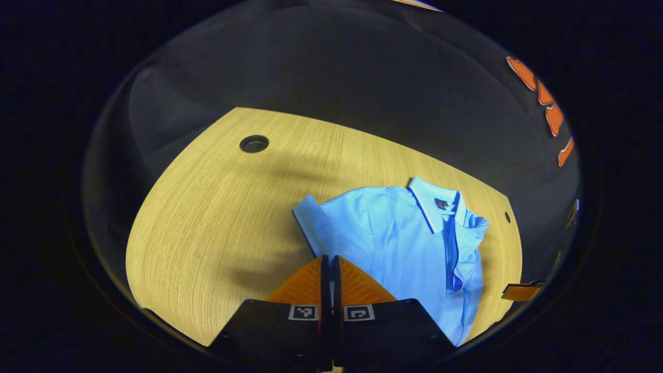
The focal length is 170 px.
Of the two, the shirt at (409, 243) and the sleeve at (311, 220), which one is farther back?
The shirt
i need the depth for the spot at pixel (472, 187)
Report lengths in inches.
14.7 inches
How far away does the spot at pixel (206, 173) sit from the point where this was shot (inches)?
8.7 inches
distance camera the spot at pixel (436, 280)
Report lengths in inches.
7.2 inches
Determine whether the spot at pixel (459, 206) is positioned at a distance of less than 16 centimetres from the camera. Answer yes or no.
No
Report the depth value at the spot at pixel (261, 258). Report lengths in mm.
170 millimetres
